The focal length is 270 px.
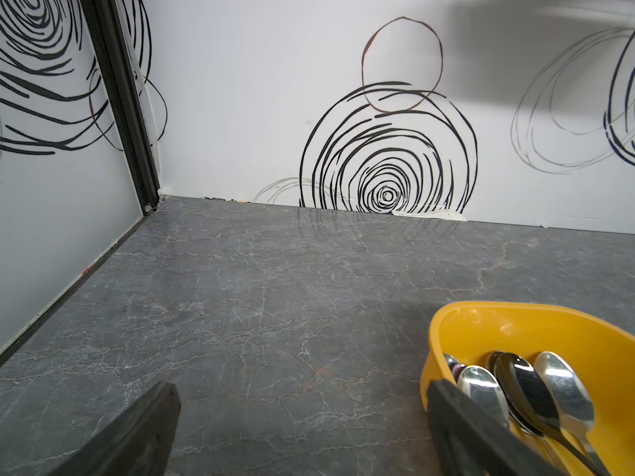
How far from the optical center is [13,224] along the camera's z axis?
0.26 m

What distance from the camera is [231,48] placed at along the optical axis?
1.293 feet

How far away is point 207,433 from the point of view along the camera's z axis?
18.3 cm

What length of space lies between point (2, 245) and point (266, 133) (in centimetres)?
35.3

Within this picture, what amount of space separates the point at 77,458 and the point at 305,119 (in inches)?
17.73

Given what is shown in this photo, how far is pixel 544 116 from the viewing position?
0.45m

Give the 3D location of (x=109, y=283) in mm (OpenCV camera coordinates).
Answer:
(-233, 47, 282)

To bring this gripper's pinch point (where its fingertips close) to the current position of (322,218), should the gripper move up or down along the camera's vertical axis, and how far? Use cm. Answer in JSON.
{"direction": "up", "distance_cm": 8.2}

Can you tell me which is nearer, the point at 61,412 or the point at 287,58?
the point at 61,412

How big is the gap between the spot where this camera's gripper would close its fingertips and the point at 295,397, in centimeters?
13.6

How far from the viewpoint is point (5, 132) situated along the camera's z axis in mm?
255

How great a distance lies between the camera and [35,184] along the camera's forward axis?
0.934 feet

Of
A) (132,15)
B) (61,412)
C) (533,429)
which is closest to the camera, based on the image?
(61,412)

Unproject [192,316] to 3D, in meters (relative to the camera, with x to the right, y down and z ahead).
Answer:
(-0.127, 0.074, 0.260)

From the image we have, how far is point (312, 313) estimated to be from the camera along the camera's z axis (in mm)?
281

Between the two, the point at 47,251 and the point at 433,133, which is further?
the point at 433,133

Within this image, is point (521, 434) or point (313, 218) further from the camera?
point (313, 218)

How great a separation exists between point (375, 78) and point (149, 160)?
1.305 feet

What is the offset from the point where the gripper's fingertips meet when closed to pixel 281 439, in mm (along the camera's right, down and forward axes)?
(-20, 83, 93)

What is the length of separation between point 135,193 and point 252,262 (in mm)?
284

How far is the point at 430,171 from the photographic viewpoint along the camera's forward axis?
1.608 ft

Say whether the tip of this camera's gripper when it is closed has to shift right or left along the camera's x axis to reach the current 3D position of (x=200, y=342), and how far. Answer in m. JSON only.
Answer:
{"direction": "left", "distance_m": 0.103}

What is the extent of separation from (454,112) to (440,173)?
9.3cm

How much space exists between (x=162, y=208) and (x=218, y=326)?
10.11 inches

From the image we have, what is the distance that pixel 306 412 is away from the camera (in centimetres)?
20.3

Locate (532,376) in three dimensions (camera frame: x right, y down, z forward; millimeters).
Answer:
(167, 101, 218)

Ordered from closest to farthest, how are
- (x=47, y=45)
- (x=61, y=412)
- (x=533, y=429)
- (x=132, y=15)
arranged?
(x=61, y=412), (x=533, y=429), (x=47, y=45), (x=132, y=15)
